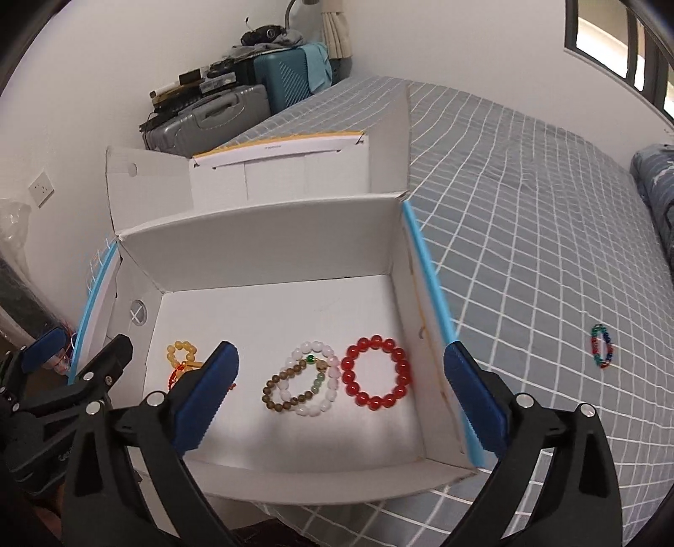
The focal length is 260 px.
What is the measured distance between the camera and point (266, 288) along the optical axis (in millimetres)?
315

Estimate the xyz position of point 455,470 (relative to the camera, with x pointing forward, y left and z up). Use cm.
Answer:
(12.0, -7.2, -12.7)

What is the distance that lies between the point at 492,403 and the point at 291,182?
442 millimetres

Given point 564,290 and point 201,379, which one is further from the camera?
point 564,290

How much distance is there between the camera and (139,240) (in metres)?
0.231

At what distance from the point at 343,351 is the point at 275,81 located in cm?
97.8

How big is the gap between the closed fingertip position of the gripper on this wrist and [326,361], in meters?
0.141

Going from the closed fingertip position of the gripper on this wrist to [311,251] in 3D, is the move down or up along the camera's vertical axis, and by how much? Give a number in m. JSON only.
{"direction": "up", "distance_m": 0.061}

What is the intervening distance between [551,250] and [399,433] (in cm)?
39.7

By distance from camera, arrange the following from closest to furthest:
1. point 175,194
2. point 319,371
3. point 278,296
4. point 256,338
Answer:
point 319,371, point 256,338, point 278,296, point 175,194

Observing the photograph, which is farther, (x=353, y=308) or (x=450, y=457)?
(x=353, y=308)

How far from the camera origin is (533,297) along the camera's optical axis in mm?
291

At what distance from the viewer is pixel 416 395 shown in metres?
0.227

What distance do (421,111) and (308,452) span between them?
95.3 centimetres

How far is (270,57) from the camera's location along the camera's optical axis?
0.678 m

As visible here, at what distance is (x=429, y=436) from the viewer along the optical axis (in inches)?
7.35

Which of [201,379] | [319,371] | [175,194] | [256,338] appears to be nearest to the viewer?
[201,379]

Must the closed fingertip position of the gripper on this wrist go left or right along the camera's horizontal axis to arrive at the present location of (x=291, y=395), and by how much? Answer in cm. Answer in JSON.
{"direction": "left", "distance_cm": 5.4}

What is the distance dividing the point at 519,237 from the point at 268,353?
0.427 metres

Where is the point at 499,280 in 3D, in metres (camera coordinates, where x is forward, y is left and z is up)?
(0.313, -0.214, -0.009)

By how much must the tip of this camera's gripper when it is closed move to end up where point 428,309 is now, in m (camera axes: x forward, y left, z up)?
(0.052, -0.061, 0.010)

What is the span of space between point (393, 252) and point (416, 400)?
0.527 ft

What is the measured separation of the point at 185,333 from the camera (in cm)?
27.8

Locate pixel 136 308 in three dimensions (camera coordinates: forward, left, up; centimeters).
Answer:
(25.1, 26.4, -4.4)

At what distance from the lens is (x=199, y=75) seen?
0.599 meters

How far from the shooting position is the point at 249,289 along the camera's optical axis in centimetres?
31.5
